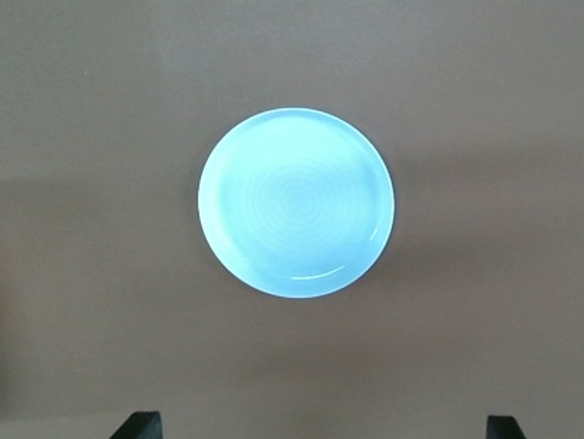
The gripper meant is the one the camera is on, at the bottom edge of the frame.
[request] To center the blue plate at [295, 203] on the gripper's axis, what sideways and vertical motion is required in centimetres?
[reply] Move 5.5 cm to the left and 4.0 cm up.
